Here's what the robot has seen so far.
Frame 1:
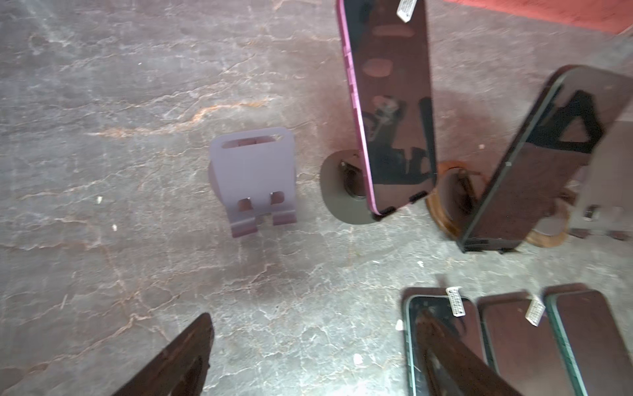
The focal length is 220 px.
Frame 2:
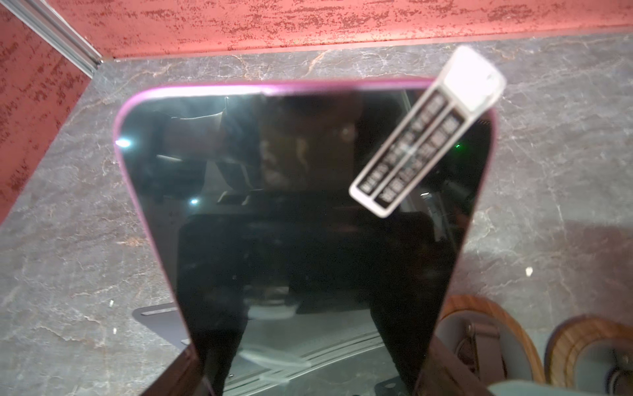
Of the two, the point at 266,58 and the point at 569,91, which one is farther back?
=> The point at 266,58
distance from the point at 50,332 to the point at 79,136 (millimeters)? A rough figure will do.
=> Roughly 274 millimeters
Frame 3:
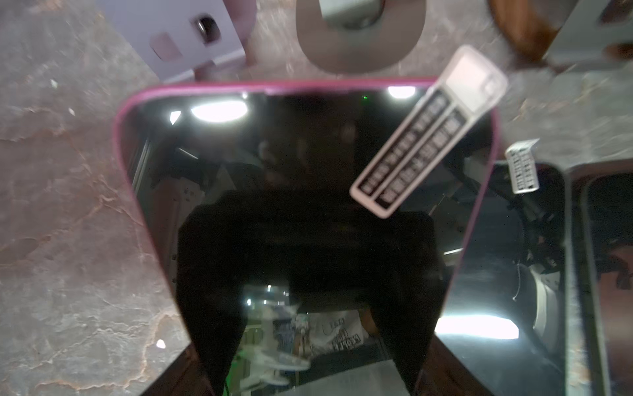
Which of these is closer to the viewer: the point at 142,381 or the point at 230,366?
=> The point at 230,366
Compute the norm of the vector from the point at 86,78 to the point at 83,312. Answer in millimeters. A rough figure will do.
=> Roughly 169 millimeters
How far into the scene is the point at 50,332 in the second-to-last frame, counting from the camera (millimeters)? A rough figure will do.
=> Roughly 251 millimeters
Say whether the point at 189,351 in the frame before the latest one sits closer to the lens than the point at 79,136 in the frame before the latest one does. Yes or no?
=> Yes
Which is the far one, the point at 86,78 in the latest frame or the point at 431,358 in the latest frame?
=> The point at 86,78 in the latest frame
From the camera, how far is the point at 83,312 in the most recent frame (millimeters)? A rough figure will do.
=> Roughly 168 millimeters
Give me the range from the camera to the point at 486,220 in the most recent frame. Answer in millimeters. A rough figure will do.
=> Roughly 121 millimeters
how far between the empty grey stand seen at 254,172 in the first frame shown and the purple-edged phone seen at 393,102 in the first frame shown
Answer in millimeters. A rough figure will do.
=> Roughly 113 millimeters
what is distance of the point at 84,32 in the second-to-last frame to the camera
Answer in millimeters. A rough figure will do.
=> Roughly 417 millimeters
